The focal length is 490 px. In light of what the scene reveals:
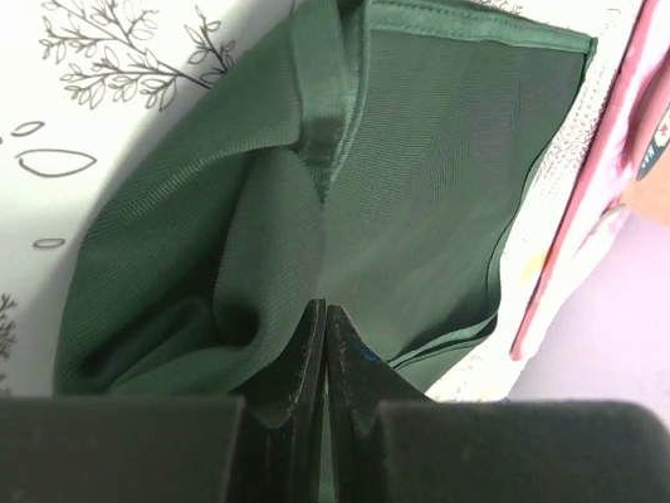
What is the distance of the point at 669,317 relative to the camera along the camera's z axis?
682 mm

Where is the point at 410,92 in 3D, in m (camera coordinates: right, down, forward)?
(0.021, -0.044, 0.137)

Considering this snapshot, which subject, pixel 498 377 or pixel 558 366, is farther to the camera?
pixel 558 366

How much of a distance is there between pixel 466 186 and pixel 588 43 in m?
0.11

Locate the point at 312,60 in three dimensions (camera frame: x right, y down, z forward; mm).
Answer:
(-4, -37, 96)

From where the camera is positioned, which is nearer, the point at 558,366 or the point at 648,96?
the point at 648,96

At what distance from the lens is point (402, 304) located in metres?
0.22

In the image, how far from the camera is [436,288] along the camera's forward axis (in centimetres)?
24.0

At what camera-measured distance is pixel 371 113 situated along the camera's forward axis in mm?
127

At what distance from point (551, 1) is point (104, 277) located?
0.606ft

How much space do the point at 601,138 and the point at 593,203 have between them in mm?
116

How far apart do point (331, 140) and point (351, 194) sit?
3.0 cm

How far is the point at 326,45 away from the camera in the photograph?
0.321 ft

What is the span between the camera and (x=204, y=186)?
9.3 cm

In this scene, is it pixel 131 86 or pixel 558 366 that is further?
pixel 558 366

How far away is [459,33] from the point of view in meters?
0.14

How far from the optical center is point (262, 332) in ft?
0.33
